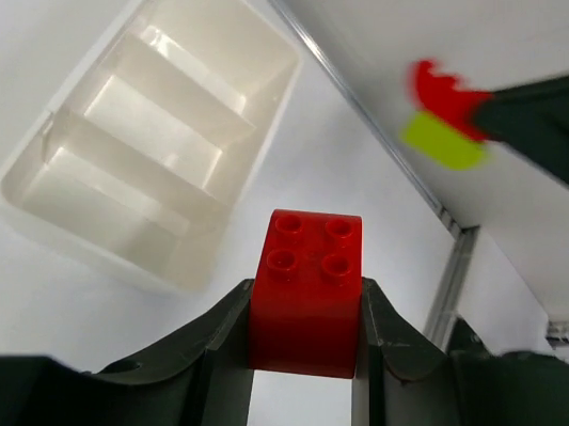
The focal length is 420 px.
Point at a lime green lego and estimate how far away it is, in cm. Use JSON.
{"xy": [427, 135], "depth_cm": 23.4}
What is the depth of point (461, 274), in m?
0.674
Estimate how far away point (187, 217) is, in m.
0.388
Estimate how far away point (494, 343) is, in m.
0.689
